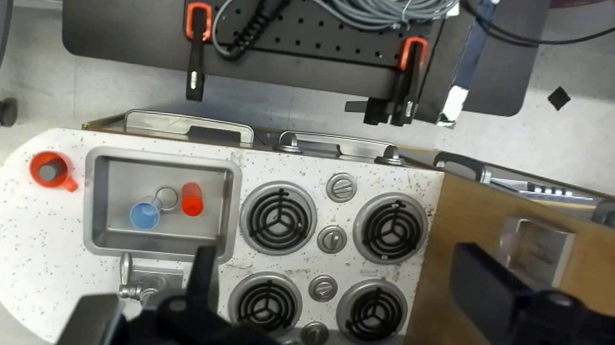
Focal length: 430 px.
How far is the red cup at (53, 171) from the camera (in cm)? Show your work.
Real size ≈ 5.4 cm
Opposite edges: (51, 188), (57, 152)
Size in pixels = √((57 − 51)² + (188 − 152)²) = 36 px
Depth = focal length × real size / size in pixels = 430 × 5.4 / 36 = 64.5 cm
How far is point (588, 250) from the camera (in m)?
0.473
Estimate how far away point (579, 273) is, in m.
0.481
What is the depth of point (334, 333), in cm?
81.0
